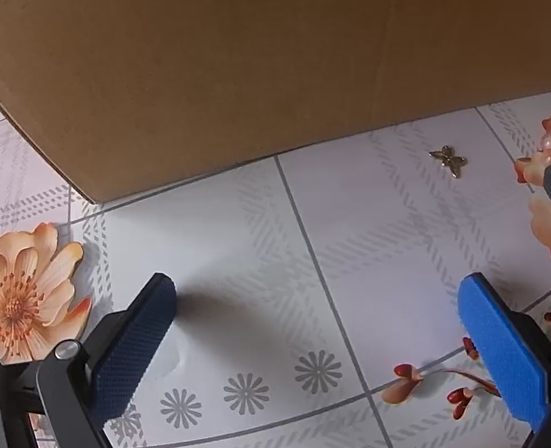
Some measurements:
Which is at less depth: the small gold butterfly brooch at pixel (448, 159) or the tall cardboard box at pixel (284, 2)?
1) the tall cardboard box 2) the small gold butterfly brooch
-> 1
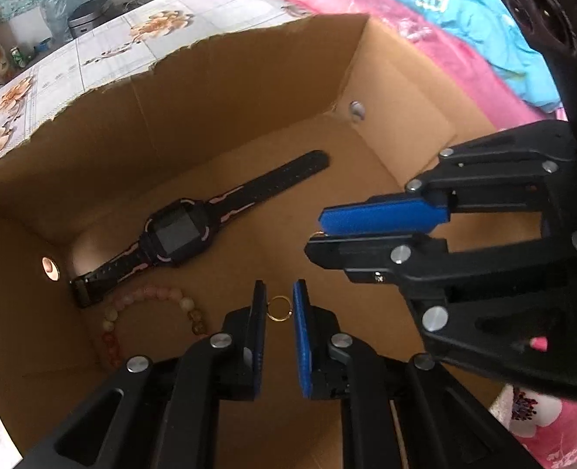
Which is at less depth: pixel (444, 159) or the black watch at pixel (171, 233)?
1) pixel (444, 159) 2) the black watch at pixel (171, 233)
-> 1
